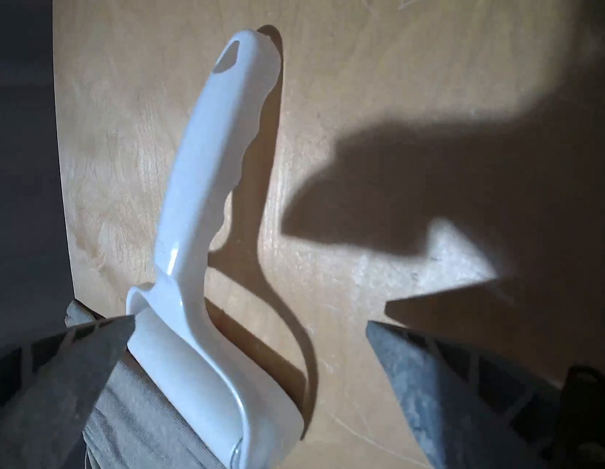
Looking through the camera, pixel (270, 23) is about 0.140 metres away.
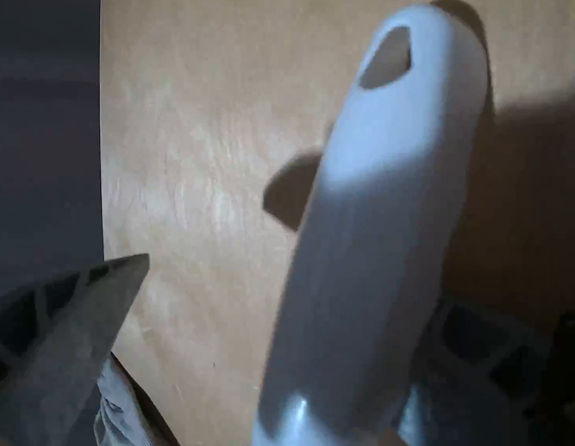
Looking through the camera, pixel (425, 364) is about 0.076 metres away.
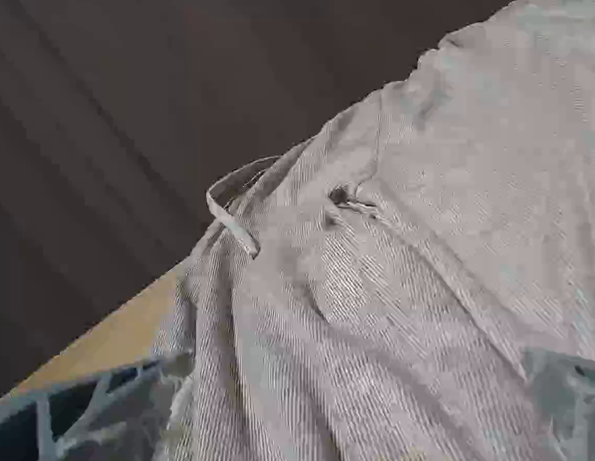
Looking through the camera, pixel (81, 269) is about 1.222 metres away.
